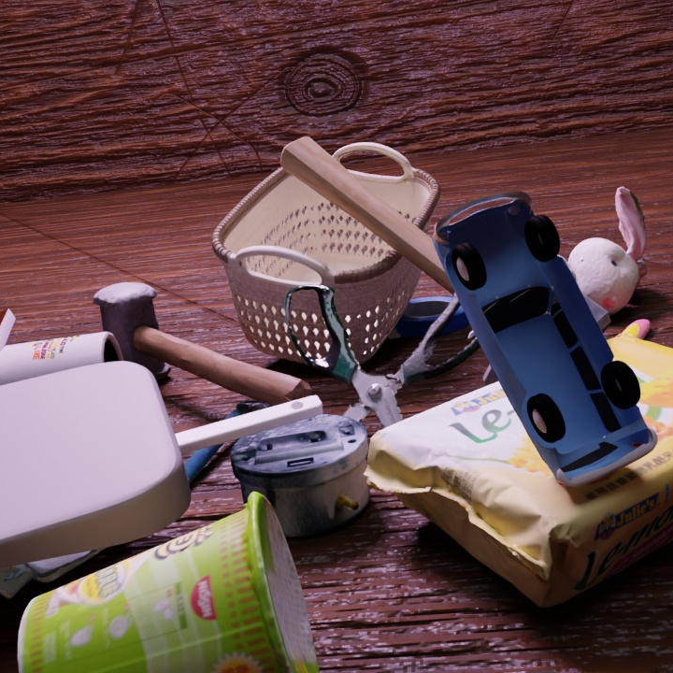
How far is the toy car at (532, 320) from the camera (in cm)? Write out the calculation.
Endpoints: (470, 201), (616, 469)
Physical span ≈ 15.5 cm
Span in pixels = √((616 − 470)² + (469 − 201)²) = 305 px
Focal length ≈ 860 px
Depth = focal length × physical span ÷ span in pixels = 860 × 15.5 ÷ 305 = 43.7 cm
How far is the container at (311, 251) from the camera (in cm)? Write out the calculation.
Endpoints: (215, 228), (427, 228)
Physical span ≈ 21.1 cm
Span in pixels = 427 − 215 = 212 px
Depth = focal length × physical span ÷ span in pixels = 860 × 21.1 ÷ 212 = 85.6 cm
